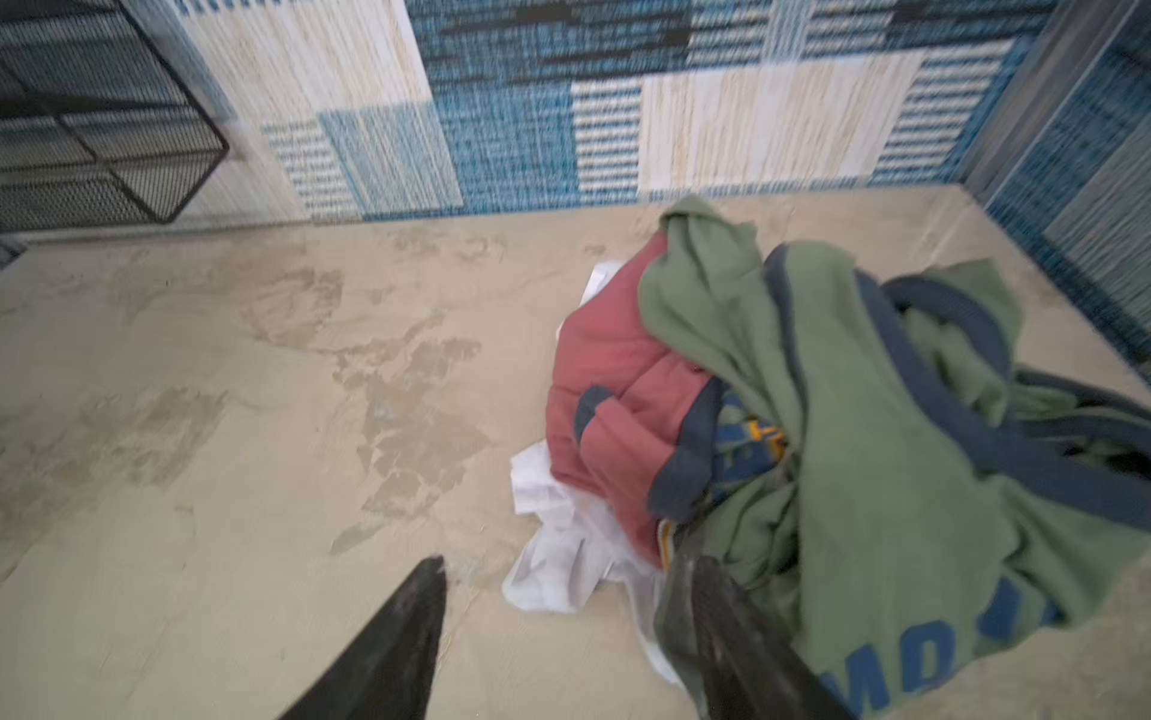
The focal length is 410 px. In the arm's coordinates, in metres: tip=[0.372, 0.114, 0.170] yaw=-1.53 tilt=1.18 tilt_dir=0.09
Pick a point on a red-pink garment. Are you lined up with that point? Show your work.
Red-pink garment: pixel (616, 374)
Spot straight below the gripper: (598, 663)
Error right in the image ≈ 0.021 m
Error up in the image ≈ 0.129 m
Image right, in the arm's axes = (cos(yaw), sin(yaw)) = (cos(-1.53), sin(-1.53)) = (0.041, -0.999)
Image up, in the arm's axes = (-sin(yaw), cos(yaw)) = (0.999, 0.041)
Move = error right × image right + error up × image up = 0.021 × (0.041, -0.999) + 0.129 × (0.999, 0.041) = (0.130, -0.016) m
New position = tip + move = (0.372, 0.114) + (0.130, -0.016) = (0.502, 0.098) m
Distance to move = √(0.130² + (-0.016)²) = 0.131 m
Lined up (within 0.02 m)? 0.131 ≥ 0.02, so no
